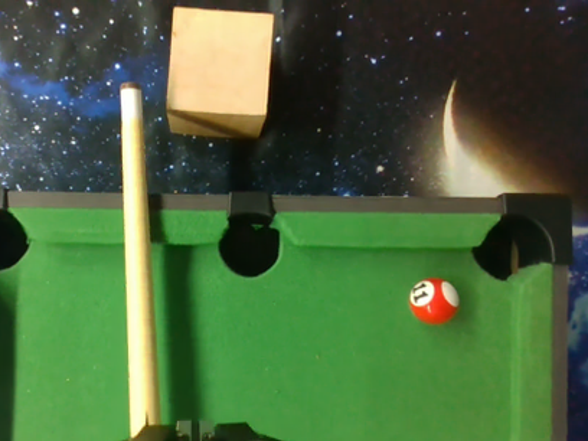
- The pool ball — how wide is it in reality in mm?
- I'd estimate 25 millimetres.
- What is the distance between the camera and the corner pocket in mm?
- Depth: 381 millimetres.
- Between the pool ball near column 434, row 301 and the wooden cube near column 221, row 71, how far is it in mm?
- Around 174 millimetres.
